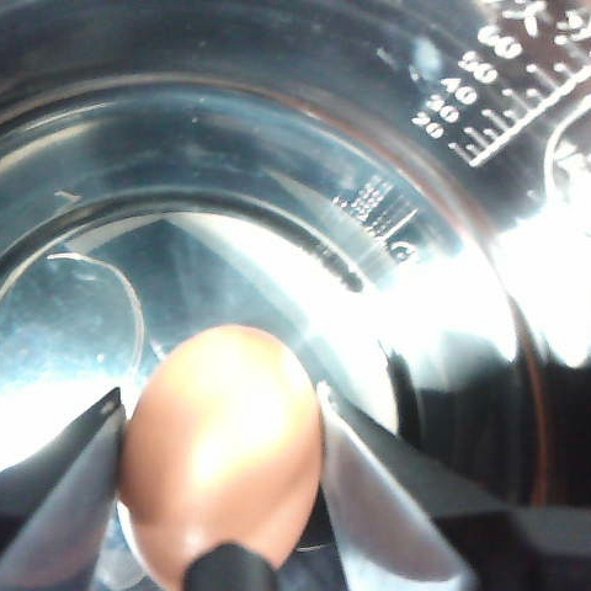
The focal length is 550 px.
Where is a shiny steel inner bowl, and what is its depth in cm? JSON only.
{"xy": [64, 308], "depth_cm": 17.8}
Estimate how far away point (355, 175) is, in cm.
15.6
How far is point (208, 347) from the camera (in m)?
0.123
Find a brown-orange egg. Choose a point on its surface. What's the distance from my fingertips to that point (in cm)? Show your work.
Where the fingertips would meet: at (221, 400), depth ≈ 13.4 cm
Brown-orange egg: at (219, 454), depth ≈ 10.6 cm
Ahead = object depth - fingertip depth = 10.6 - 13.4 = -2.8 cm
Right of the fingertips ≈ 0.0 cm
Down from the fingertips ≈ 0.5 cm
Straight-line distance = √(ahead² + right² + down²) = √((-2.8)² + 0.0² + 0.5²) = 2.8 cm
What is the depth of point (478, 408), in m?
0.151
